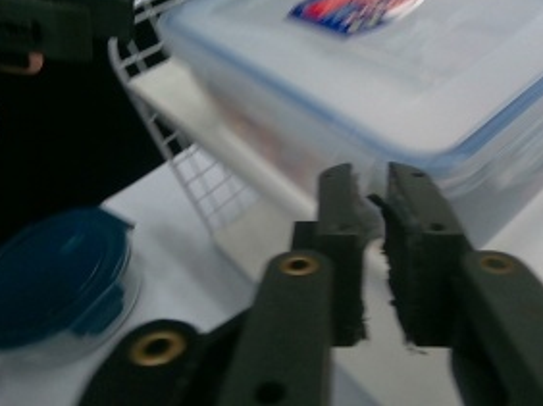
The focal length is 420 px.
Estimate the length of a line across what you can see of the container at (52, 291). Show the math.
Physical span ≈ 13.6 cm
Opposite edges: (10, 239), (91, 347)
Span in pixels = sqrt((91 - 10)^2 + (347 - 239)^2) = 135 px
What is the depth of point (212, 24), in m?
0.213
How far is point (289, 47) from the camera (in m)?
0.187
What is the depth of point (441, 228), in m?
0.078
